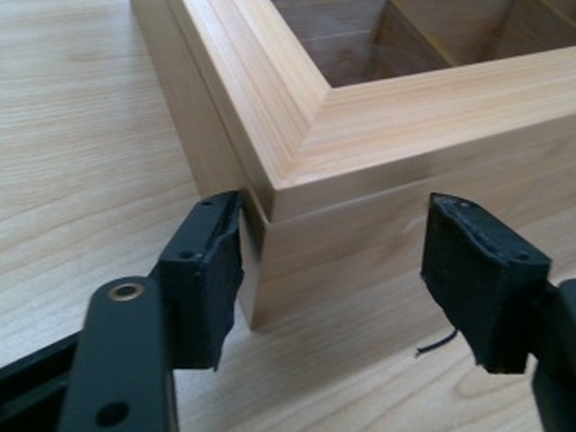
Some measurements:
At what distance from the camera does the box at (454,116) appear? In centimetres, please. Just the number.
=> 10.2
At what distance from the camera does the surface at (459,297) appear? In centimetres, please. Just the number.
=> 8.2
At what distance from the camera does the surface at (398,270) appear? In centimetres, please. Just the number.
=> 15.9
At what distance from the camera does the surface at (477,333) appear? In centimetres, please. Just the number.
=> 7.7
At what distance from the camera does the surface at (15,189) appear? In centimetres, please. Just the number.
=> 16.4
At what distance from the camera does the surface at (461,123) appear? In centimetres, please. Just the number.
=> 10.1
